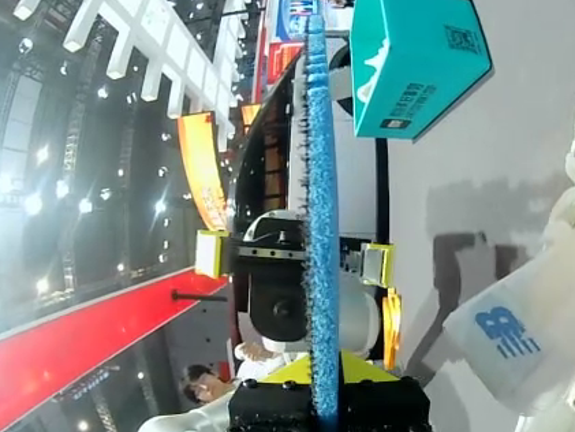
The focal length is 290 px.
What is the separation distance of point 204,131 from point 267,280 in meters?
7.117

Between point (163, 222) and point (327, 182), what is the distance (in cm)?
684.2

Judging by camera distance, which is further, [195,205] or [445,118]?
[195,205]

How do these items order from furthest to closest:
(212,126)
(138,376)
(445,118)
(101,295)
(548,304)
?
(212,126), (138,376), (101,295), (445,118), (548,304)

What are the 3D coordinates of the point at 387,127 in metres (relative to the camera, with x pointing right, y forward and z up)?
(0.199, 0.555, 0.186)

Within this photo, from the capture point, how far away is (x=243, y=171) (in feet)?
8.585

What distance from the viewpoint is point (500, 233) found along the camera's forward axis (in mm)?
277

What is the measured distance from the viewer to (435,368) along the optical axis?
443 millimetres

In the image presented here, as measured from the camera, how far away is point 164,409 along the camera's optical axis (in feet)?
17.604

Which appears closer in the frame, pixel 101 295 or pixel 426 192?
pixel 426 192

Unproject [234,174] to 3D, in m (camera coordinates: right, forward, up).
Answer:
(-0.492, 2.623, 0.386)

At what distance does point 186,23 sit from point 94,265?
6436 millimetres

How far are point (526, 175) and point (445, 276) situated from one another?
0.264 meters

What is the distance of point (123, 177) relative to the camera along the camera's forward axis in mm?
5171

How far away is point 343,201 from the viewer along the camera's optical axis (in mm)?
2526

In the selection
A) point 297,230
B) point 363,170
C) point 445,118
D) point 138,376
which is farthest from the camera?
point 138,376

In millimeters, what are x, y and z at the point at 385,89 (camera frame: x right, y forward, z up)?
(138, 383, 191)

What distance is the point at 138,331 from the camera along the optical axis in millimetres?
5043

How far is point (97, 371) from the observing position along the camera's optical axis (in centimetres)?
400.8

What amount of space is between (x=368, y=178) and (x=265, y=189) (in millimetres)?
935

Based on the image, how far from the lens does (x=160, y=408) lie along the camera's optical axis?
17.209ft

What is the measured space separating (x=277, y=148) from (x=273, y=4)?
6746 millimetres

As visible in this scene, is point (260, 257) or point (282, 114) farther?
point (282, 114)
